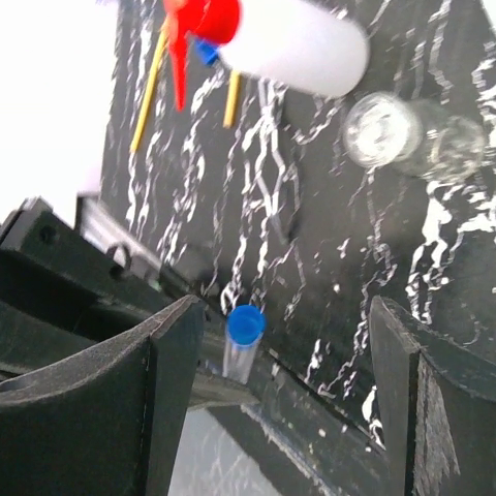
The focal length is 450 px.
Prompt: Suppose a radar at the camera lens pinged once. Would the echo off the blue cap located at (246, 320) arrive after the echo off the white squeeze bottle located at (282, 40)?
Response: no

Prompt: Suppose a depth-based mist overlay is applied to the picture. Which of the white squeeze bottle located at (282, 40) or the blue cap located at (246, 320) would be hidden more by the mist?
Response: the white squeeze bottle

